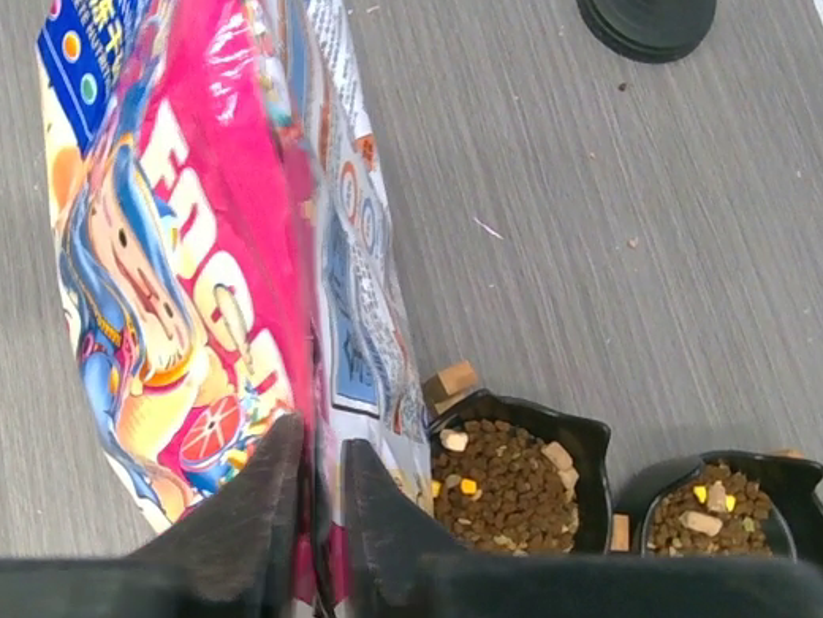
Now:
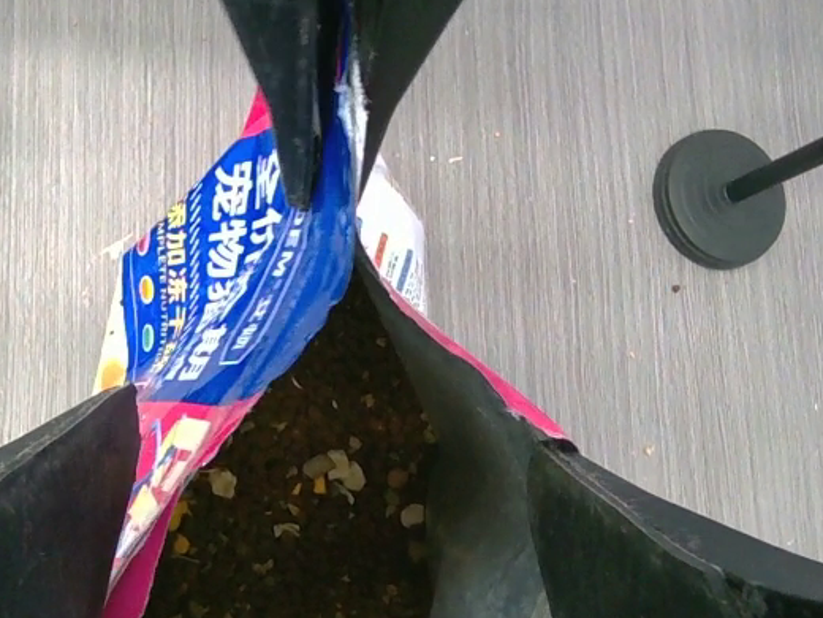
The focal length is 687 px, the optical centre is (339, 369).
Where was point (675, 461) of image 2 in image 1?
[662, 249]
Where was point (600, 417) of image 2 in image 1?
[574, 219]
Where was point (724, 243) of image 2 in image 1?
[659, 31]
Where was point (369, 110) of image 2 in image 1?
out of view
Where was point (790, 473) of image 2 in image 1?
[788, 242]
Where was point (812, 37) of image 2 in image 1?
out of view
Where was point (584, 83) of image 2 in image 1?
out of view
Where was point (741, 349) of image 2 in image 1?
[705, 132]
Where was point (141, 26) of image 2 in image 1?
out of view
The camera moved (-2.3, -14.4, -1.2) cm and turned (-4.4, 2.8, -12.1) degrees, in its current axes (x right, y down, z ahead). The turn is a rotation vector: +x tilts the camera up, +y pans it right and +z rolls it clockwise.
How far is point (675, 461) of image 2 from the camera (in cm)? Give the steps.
Same point in image 1: (662, 249)
Lens distortion: small
With the camera's turn undone = (662, 249) rotated by (4.4, -2.8, 12.1) degrees = (649, 264)
Disparity in y = 264 - 461 = -197 px
Pixels from centre = 264 - 369 = -105 px
Depth = (focal length * move down - pixels from centre * move ahead) / disparity = (687 * (-14.4) - (-105) * (-1.2)) / (-197) = (-9892.8 - 126) / (-197) = -10018.8 / (-197) = 50.9 cm
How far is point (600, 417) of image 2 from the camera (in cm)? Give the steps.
Same point in image 1: (574, 219)
Lens distortion: small
With the camera's turn undone = (574, 219) rotated by (4.4, -2.8, 12.1) degrees = (573, 216)
Disparity in y = 216 - 417 = -201 px
Pixels from centre = 216 - 369 = -153 px
Depth = (focal length * move down - pixels from centre * move ahead) / disparity = (687 * (-14.4) - (-153) * (-1.2)) / (-201) = (-9892.8 - 183.6) / (-201) = -10076.4 / (-201) = 50.1 cm
